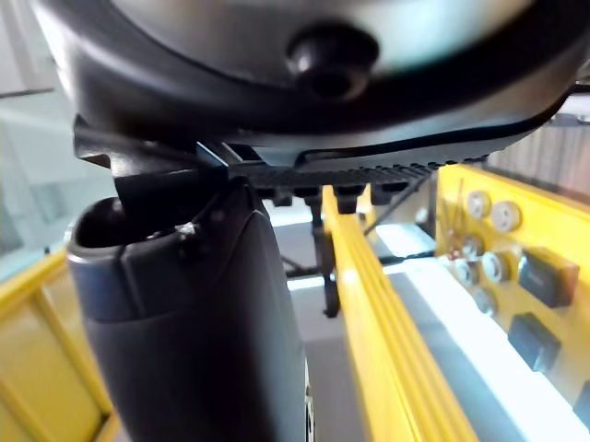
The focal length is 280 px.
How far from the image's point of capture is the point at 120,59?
0.049m

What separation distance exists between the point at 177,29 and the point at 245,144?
2.4 cm

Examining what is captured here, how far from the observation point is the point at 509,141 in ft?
0.228

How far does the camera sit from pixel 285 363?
0.075m

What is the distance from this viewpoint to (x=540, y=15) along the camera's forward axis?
0.149 ft

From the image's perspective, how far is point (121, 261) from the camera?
52 millimetres

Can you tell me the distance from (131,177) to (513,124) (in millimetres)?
88

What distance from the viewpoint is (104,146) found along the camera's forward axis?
0.062 m

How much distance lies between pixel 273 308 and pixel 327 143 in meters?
0.044

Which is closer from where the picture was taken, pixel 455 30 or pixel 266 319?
pixel 455 30

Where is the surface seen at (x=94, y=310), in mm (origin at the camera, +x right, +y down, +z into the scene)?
(-41, 17, 55)

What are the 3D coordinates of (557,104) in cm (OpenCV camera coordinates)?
(5.8, -2.7, 6.2)

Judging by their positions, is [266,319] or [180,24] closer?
[180,24]

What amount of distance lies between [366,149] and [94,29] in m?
0.058

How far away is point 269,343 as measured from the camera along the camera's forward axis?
0.070 m

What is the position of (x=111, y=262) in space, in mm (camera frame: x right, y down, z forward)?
(-35, 7, 52)

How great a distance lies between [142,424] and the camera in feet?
0.198

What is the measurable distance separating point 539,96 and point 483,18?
0.024m

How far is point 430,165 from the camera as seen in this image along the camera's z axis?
0.267ft

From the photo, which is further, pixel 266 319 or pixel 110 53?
pixel 266 319

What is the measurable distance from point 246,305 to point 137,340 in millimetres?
22
